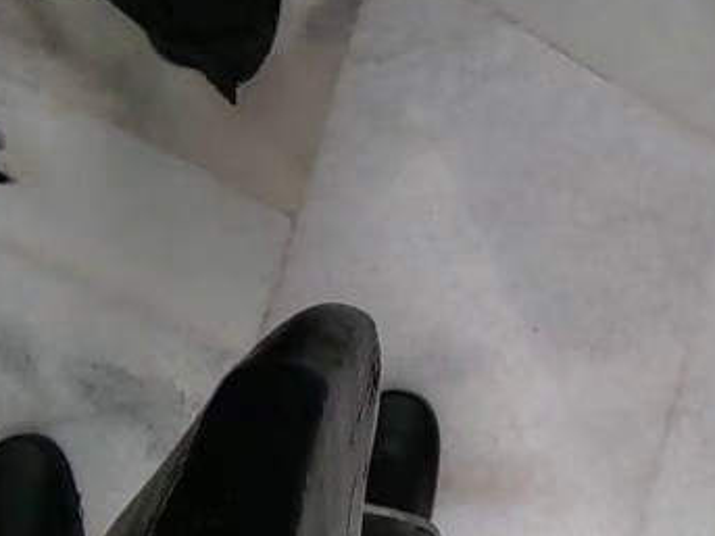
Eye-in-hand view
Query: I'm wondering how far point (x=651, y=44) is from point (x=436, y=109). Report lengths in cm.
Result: approximately 16.7cm
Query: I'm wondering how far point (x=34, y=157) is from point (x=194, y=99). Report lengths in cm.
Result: approximately 12.7cm
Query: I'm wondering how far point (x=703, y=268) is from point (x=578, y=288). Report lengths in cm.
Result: approximately 9.5cm
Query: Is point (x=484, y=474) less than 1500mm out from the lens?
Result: yes
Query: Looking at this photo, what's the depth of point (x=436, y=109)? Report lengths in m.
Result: approximately 0.626m
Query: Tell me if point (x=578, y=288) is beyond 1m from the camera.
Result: no
